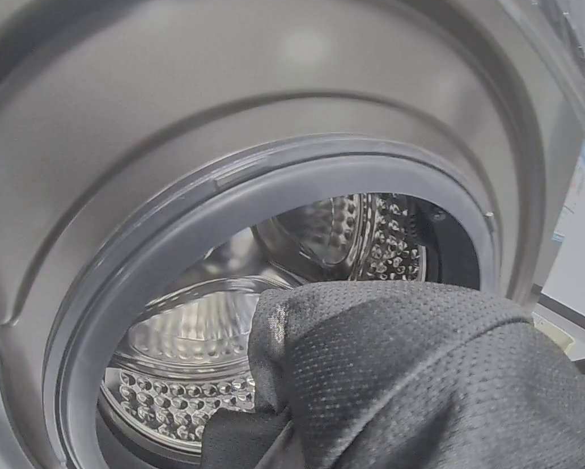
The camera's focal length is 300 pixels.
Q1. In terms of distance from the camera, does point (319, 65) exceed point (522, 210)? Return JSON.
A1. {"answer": false}

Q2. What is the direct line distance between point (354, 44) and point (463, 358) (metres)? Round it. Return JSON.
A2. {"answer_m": 0.11}

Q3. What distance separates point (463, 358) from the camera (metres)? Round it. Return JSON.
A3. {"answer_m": 0.06}

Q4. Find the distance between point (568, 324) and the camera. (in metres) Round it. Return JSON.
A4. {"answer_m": 1.51}

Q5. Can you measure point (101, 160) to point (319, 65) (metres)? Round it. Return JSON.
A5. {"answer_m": 0.08}

